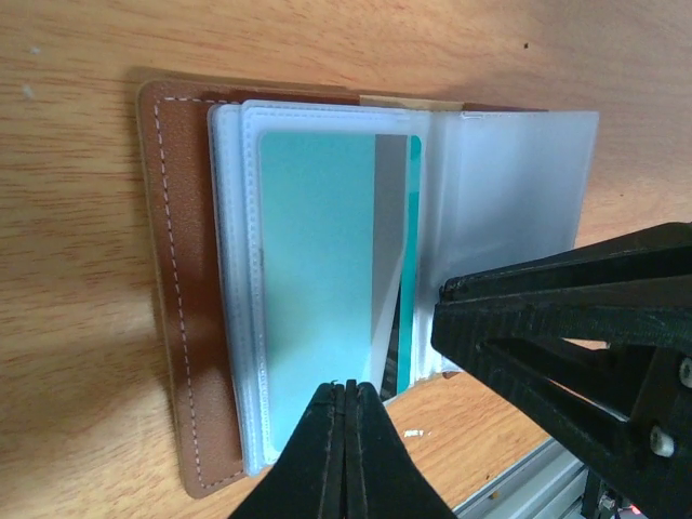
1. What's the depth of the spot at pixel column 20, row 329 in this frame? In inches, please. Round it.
around 3 in
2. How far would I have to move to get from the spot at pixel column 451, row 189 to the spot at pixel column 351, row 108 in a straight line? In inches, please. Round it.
around 2 in
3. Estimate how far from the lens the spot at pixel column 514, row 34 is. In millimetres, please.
around 159 mm
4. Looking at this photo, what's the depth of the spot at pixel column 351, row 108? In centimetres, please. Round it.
around 11 cm
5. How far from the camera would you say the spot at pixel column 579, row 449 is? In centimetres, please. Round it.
around 12 cm
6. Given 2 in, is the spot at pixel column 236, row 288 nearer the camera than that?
no
